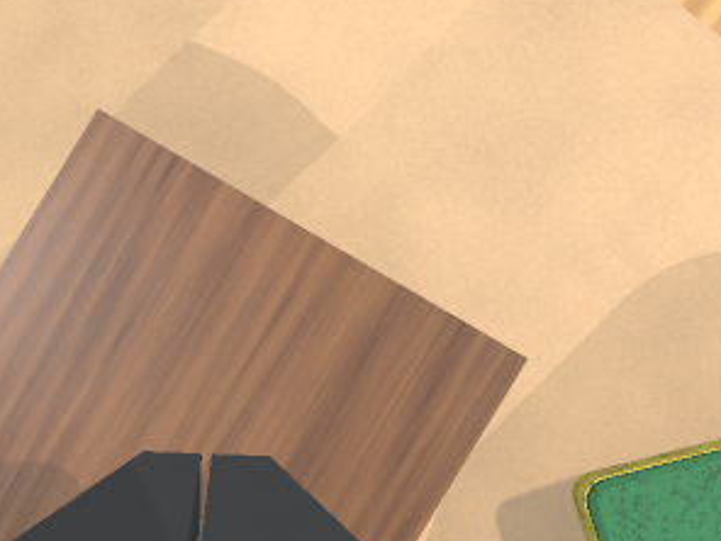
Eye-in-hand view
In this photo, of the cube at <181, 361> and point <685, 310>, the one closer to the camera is the cube at <181, 361>.
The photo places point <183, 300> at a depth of 0.121 m.
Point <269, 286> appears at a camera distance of 0.120 m.
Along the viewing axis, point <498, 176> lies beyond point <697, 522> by 0.039 m.
